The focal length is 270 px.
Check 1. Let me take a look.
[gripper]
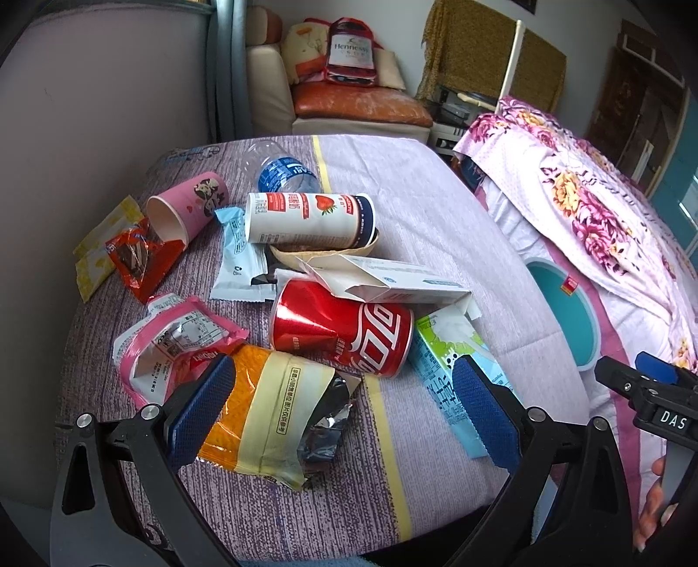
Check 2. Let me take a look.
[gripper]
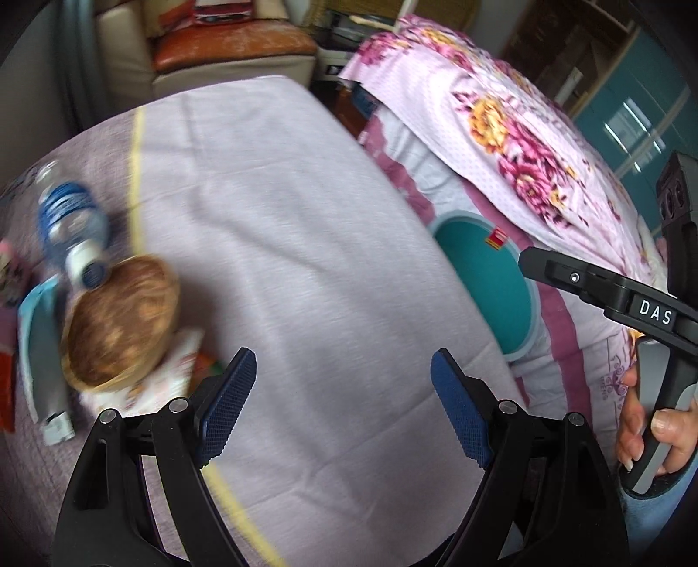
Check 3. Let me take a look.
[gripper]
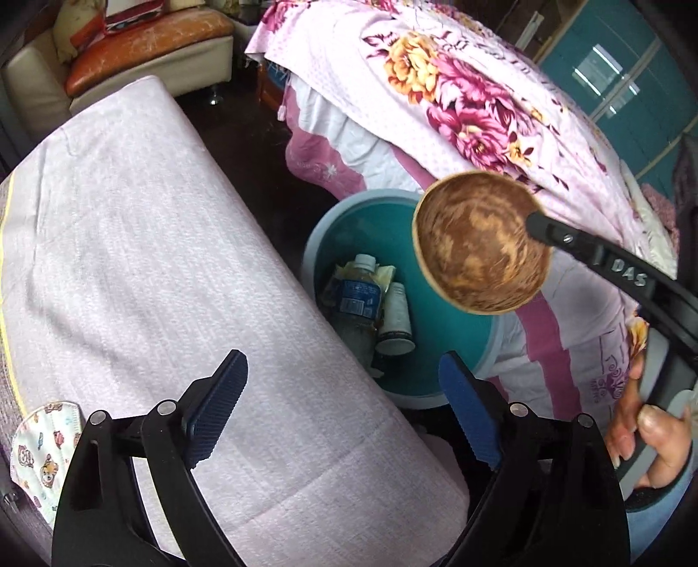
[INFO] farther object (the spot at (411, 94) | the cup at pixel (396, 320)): cup at pixel (396, 320)
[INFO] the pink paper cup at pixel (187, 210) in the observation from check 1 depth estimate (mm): 238
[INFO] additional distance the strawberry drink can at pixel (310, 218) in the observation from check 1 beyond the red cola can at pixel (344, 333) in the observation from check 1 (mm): 48
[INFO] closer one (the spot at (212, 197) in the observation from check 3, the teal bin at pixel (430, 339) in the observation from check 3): spot at (212, 197) in the observation from check 3
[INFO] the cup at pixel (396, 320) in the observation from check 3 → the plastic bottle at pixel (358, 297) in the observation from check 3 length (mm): 73
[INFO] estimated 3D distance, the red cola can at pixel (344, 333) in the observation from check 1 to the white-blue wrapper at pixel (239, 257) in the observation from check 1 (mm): 131
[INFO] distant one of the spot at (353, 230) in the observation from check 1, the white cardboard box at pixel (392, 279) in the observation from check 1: spot at (353, 230) in the observation from check 1
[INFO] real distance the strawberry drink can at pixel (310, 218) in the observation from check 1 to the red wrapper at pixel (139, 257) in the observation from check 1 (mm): 184
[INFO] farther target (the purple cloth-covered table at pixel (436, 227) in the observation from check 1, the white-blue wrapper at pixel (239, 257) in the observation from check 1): purple cloth-covered table
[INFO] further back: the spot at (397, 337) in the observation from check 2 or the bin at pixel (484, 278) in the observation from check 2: bin at pixel (484, 278) in the observation from check 2
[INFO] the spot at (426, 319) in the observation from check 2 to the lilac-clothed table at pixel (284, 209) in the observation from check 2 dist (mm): 151
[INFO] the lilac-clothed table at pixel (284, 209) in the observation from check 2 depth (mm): 221
